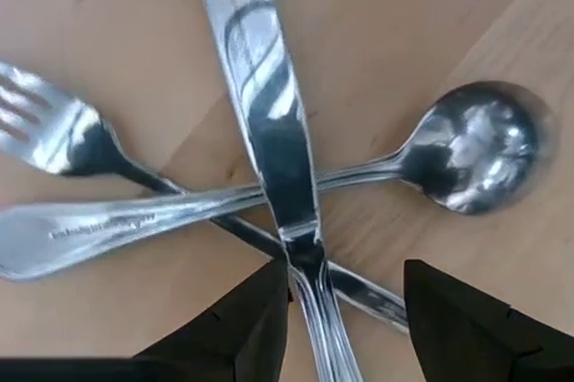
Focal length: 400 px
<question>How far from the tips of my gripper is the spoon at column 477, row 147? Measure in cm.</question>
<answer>5.2 cm</answer>
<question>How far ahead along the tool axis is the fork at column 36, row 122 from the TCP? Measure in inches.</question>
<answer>0.3 in</answer>
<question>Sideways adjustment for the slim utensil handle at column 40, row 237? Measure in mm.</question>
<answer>left 81 mm</answer>
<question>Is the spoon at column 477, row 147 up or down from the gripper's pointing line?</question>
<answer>up</answer>
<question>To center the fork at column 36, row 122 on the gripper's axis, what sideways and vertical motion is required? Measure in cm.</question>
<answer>left 8.2 cm / up 4.2 cm</answer>
